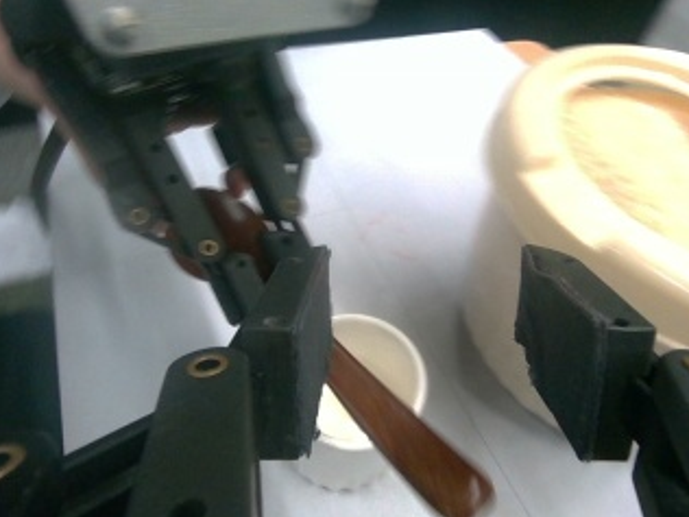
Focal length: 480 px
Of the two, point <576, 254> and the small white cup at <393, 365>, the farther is the small white cup at <393, 365>.
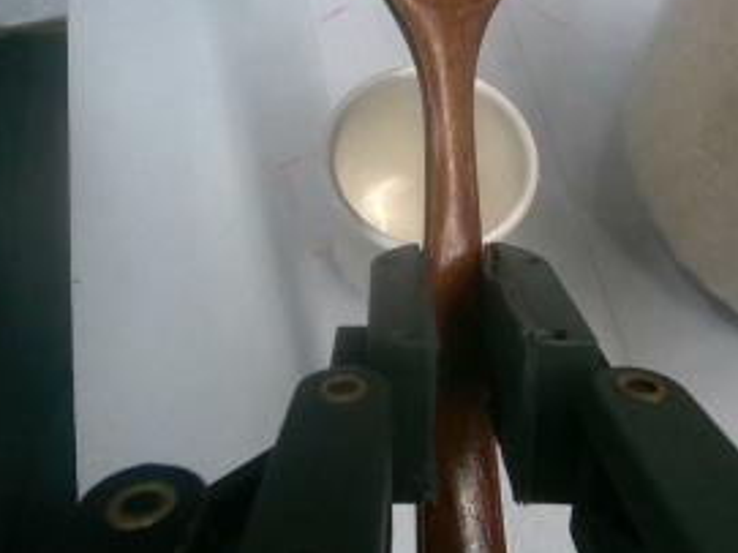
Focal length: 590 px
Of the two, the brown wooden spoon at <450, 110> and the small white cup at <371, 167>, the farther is the small white cup.
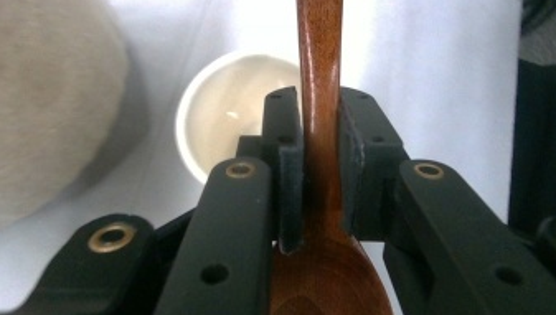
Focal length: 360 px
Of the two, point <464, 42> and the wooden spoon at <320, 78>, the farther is point <464, 42>.
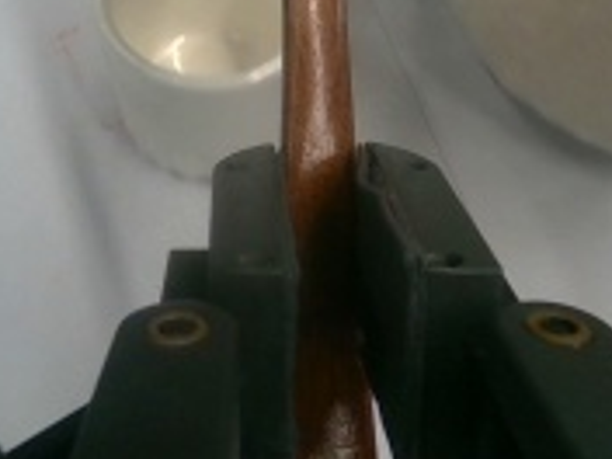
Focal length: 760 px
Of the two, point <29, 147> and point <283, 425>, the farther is point <29, 147>.
